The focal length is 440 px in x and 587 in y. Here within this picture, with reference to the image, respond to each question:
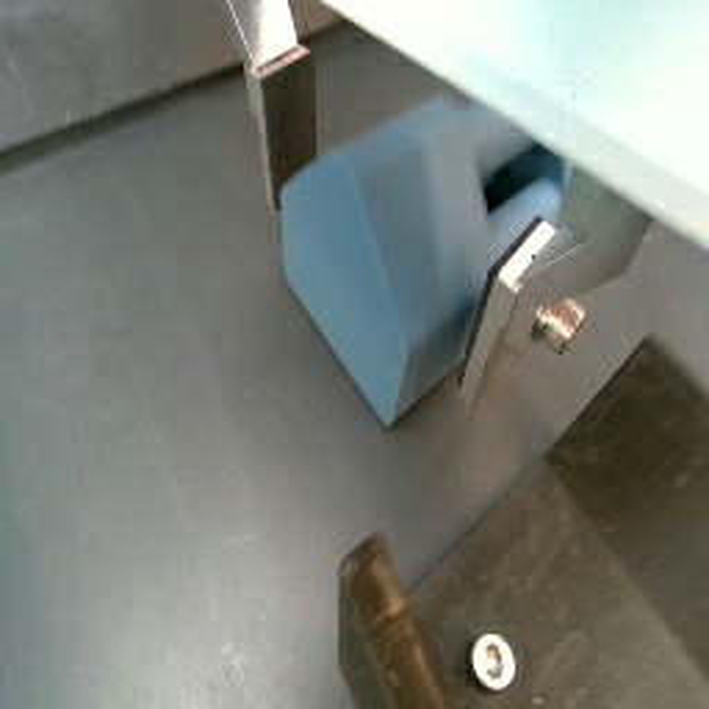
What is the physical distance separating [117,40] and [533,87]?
0.209 m

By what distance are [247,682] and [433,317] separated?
8.9cm

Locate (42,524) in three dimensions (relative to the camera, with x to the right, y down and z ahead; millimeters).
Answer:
(-91, 38, 129)

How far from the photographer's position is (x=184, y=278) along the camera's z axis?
172mm

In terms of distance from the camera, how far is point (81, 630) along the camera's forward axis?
118 millimetres

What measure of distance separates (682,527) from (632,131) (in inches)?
3.60

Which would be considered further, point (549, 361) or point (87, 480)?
point (549, 361)

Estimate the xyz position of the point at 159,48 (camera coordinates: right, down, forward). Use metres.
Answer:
(-0.092, -0.114, 0.211)

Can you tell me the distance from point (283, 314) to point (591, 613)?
12.1cm

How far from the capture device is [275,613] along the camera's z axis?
12.0 centimetres

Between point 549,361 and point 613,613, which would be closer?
point 613,613

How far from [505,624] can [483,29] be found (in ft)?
0.345

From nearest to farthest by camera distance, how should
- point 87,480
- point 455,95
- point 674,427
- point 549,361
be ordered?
1. point 674,427
2. point 87,480
3. point 549,361
4. point 455,95

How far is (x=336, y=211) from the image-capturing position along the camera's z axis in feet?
0.393

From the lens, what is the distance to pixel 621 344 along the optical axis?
0.162 m

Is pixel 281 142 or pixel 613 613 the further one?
pixel 281 142

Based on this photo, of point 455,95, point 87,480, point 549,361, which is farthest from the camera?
point 455,95

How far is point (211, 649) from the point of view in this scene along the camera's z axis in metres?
0.116

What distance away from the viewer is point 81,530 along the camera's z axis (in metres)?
0.129

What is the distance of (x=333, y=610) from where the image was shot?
0.397 feet

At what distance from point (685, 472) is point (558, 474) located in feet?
0.102

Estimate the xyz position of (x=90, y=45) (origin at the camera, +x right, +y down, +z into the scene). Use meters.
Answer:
(-0.119, -0.109, 0.199)

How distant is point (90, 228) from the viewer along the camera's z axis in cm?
18.3
